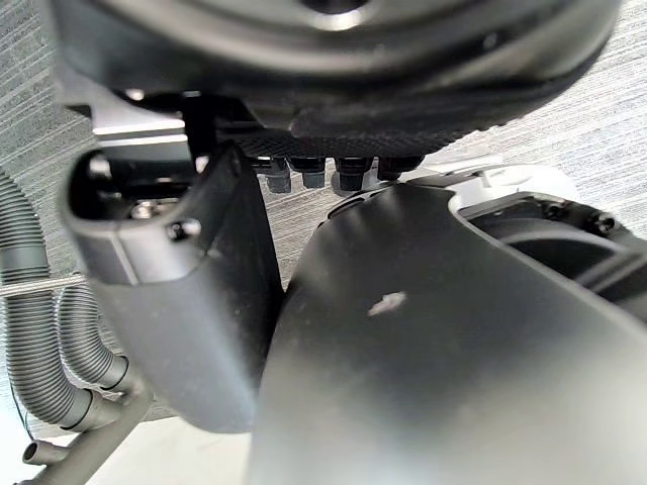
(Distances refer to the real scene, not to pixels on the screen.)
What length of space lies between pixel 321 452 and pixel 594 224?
12.8 centimetres

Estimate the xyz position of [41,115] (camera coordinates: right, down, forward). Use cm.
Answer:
(-68.4, -31.3, 71.2)

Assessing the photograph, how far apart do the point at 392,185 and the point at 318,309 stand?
3.24 inches

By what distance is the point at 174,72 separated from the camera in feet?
0.15

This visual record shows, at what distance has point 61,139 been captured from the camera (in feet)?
2.37

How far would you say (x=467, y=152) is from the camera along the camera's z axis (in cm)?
61.6

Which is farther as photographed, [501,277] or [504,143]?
[504,143]

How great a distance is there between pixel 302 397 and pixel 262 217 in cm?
4.3

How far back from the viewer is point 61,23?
0.04m

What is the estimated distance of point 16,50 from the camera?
0.67 m

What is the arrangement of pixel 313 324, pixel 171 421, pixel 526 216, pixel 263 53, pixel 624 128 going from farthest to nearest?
pixel 171 421
pixel 624 128
pixel 526 216
pixel 313 324
pixel 263 53

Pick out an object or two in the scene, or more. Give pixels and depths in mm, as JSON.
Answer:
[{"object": "grey carpet", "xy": [566, 131], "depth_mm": 584}]

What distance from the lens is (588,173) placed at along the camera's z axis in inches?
23.61

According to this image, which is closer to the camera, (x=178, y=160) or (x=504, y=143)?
(x=178, y=160)

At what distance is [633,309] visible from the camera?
7.8 cm

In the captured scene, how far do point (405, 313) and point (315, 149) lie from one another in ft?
0.17

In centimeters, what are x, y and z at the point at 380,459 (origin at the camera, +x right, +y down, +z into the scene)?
(0.7, 3.1, 4.5)

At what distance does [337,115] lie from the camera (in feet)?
0.18
